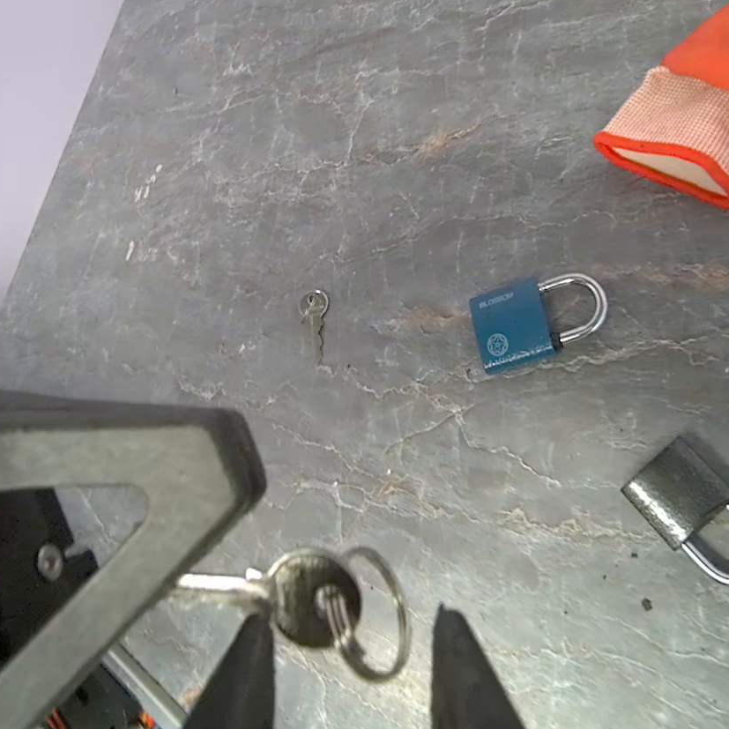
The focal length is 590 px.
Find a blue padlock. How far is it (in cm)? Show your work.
Pixel: (520, 338)
Endpoints: (528, 279), (552, 354)
Size in pixels = √((552 − 528)² + (354 − 279)²) = 79 px
Real size ≈ 3.6 cm
Depth = focal length × real size ÷ size in pixels = 590 × 3.6 ÷ 79 = 26.9 cm
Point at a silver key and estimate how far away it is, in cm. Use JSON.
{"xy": [315, 305], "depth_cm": 37.0}
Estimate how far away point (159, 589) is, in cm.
9.5
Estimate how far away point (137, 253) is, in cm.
48.3
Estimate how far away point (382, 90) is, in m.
0.387
